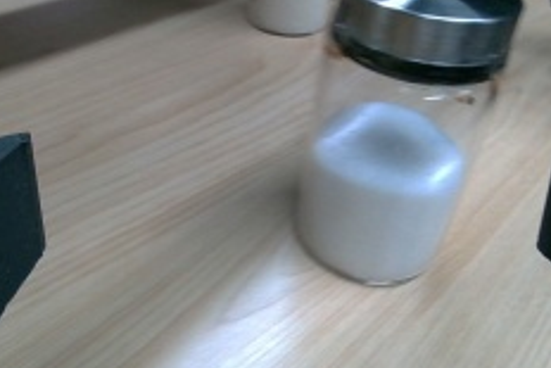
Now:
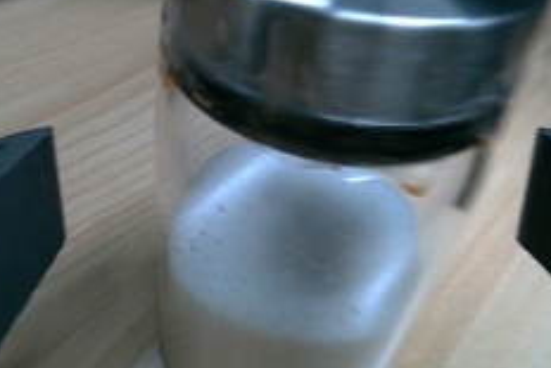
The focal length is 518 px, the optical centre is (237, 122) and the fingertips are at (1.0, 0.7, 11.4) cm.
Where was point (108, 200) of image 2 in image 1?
[243, 159]
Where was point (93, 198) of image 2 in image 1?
[233, 157]
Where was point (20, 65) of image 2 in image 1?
[158, 73]
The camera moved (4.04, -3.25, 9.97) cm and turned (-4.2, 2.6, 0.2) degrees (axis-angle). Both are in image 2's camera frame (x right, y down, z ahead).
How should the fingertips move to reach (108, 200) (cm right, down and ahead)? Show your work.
In image 1: (243, 159)
Lens distortion: small
Without the rotation = (243, 159) rotated by (4.2, -2.6, -0.2) degrees = (220, 121)
Parallax in x = 220 − 108 = 112 px
Pixels from centre = 220 − 237 = -17 px
Depth = (focal length × move right − pixels from centre × move ahead) ÷ parallax = (518 × 4.04 − (-17) × 9.97) ÷ 112 = (2092.72 − (-169.49)) ÷ 112 = 2262.21 ÷ 112 = 20.2 cm
Right of the camera = (x − centre x) × depth ÷ focal length = (108 − 237) × 20.2 ÷ 518 = -5.0 cm
Down from the camera = (y − centre y) × depth ÷ focal length = (200 − 122) × 20.2 ÷ 518 = 3.0 cm
From the fingertips = (right, down, depth) − fingertips = (-5.0, 3.0, 20.2) − (1.0, 0.7, 11.4) = (-6.0, 2.3, 8.8) cm
Between the fingers? no
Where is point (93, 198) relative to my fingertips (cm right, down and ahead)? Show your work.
In image 1: (233, 157)
Lens distortion: small
Without the rotation = (233, 157) rotated by (4.2, -2.6, -0.2) degrees = (210, 119)
Parallax in x = 210 − 93 = 117 px
Pixels from centre = 210 − 237 = -27 px
Depth = (focal length × move right − pixels from centre × move ahead) ÷ parallax = (518 × 4.04 − (-27) × 9.97) ÷ 117 = (2092.72 − (-269.19)) ÷ 117 = 2361.91 ÷ 117 = 20.2 cm
Right of the camera = (x − centre x) × depth ÷ focal length = (93 − 237) × 20.2 ÷ 518 = -5.6 cm
Down from the camera = (y − centre y) × depth ÷ focal length = (198 − 122) × 20.2 ÷ 518 = 3.0 cm
From the fingertips = (right, down, depth) − fingertips = (-5.6, 3.0, 20.2) − (1.0, 0.7, 11.4) = (-6.6, 2.3, 8.8) cm
Between the fingers? no
